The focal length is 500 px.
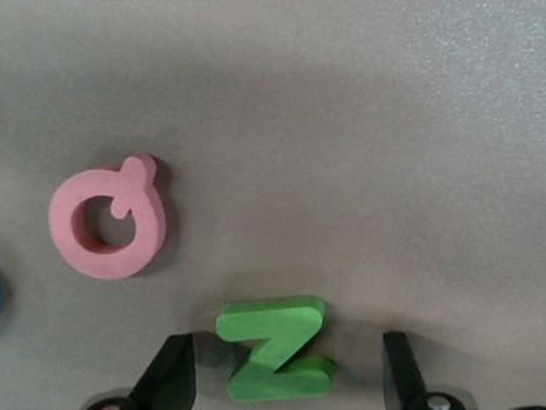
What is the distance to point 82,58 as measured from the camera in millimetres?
144

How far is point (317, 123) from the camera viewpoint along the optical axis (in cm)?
13.9

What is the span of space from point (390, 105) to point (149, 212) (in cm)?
7.3

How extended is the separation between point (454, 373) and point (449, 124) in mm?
77

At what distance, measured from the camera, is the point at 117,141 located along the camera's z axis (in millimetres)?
149

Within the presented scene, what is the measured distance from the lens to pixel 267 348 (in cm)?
15.0

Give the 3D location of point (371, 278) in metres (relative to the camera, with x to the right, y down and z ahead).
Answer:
(0.030, 0.022, 0.149)

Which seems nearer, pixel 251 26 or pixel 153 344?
pixel 251 26

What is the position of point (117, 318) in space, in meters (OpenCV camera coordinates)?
(-0.048, 0.035, 0.164)

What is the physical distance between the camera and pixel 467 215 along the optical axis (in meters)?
0.140

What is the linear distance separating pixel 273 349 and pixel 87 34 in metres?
0.104

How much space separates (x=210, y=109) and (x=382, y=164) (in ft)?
0.168

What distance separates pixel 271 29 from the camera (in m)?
0.134

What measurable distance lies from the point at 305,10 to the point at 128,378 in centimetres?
12.7

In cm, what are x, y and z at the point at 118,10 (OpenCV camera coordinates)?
(-4.2, -5.4, 13.9)

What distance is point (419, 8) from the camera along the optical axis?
0.127 m

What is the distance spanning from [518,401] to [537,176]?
7.2 cm

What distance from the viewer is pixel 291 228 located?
148mm

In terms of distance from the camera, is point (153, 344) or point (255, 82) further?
point (153, 344)

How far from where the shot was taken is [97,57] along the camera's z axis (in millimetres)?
143
